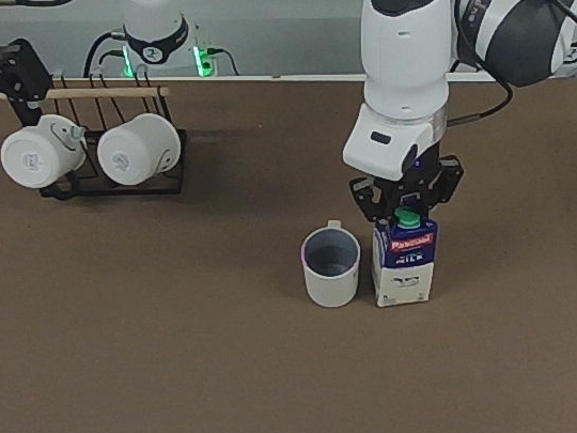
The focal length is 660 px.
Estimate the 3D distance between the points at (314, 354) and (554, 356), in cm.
33.9
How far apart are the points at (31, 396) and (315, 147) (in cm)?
57.7
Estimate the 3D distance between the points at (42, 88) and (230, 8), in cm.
127.7
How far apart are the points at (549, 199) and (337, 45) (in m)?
1.06
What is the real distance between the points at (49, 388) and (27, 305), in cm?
14.2
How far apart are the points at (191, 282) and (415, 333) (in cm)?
34.3
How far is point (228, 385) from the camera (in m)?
0.90
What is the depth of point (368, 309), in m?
0.97
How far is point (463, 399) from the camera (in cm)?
89.2
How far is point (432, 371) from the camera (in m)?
0.91
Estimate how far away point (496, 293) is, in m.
0.99
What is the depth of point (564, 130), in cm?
117.6
